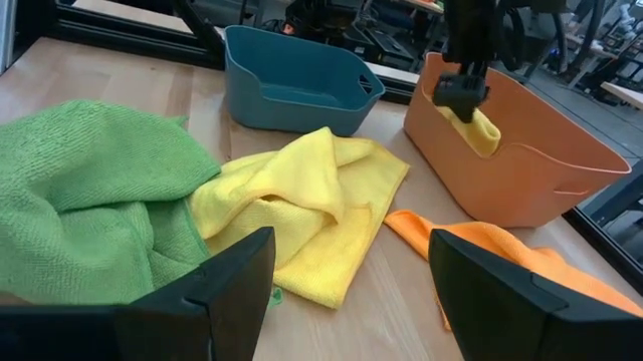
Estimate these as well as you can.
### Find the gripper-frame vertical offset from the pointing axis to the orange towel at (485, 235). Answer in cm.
Down by 11.0 centimeters.

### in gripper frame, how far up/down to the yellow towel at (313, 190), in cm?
Down by 5.0 centimeters.

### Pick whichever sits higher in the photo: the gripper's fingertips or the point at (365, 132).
The point at (365, 132).

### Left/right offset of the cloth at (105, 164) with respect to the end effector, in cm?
Left by 16.4 centimeters.

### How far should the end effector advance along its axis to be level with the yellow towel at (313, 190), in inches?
6.6 inches.

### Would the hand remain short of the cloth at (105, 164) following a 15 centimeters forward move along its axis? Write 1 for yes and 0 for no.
0

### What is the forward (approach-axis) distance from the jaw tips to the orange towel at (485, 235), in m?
0.193 meters.

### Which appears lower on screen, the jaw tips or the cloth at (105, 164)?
The jaw tips.

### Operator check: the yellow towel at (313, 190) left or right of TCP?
Left.

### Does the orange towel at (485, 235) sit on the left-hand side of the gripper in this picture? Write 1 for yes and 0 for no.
0

